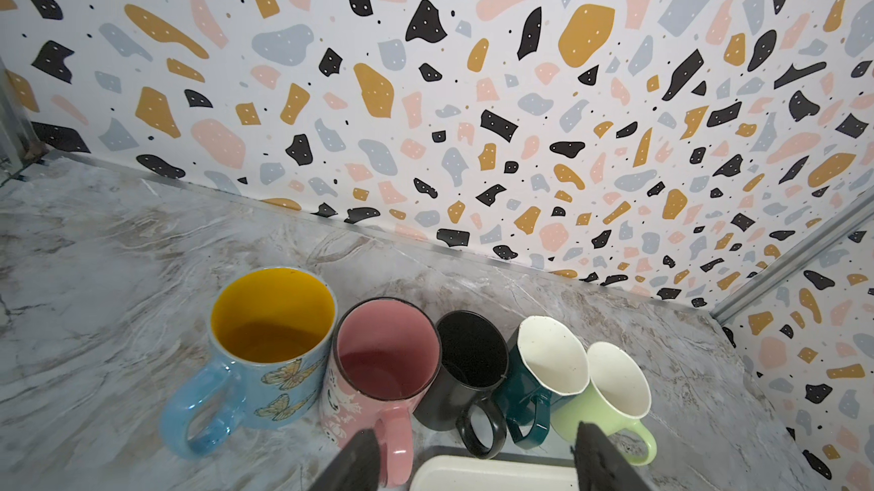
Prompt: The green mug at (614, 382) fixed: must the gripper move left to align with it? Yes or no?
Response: no

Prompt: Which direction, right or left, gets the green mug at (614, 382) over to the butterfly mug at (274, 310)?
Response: left

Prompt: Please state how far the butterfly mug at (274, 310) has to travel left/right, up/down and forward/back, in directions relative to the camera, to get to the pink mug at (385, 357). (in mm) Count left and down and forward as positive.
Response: (-83, +52, +50)

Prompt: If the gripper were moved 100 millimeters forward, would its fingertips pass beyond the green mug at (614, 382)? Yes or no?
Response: no

